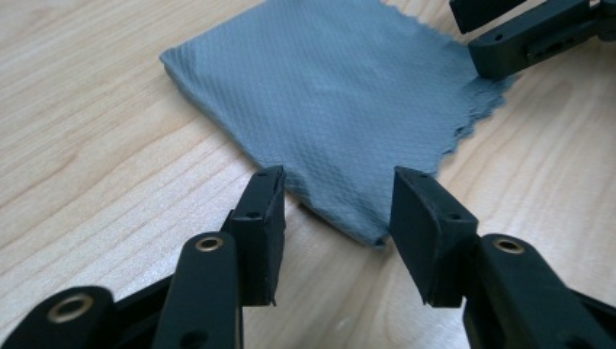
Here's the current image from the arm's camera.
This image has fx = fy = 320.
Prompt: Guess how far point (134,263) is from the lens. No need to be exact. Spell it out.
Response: four inches

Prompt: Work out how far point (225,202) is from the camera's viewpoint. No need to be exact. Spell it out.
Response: five inches

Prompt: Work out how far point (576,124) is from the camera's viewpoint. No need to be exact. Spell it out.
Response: six inches

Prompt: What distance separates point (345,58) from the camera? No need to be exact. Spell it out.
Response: six inches

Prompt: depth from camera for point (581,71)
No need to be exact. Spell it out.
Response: six inches

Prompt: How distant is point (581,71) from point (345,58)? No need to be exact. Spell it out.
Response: five inches

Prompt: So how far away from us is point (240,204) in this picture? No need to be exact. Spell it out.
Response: three inches

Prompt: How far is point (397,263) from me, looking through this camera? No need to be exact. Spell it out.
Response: four inches

